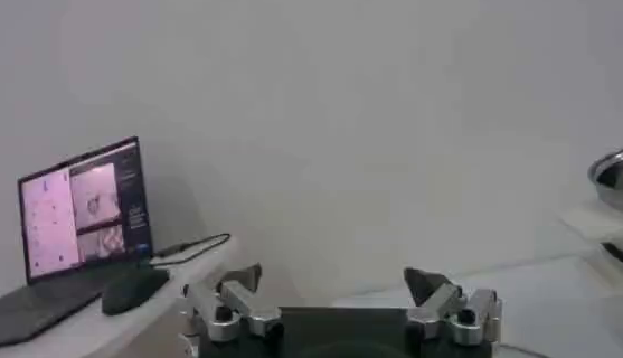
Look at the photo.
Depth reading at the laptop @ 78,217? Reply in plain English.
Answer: Roughly 78.7 cm from the viewpoint.
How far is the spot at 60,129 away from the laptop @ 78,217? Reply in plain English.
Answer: The distance is about 27.6 cm.
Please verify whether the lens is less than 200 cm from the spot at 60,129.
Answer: yes
